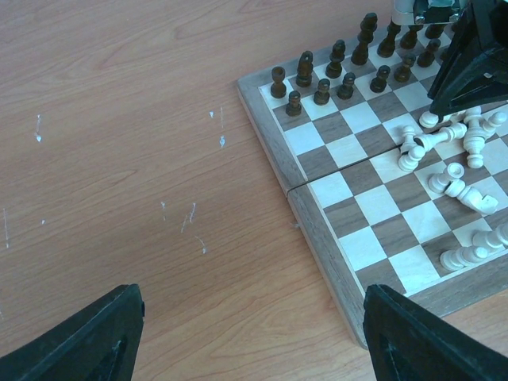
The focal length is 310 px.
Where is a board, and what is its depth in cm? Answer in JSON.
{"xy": [375, 224], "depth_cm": 26.9}
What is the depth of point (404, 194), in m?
0.276
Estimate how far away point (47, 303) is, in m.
0.290
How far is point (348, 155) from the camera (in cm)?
29.4
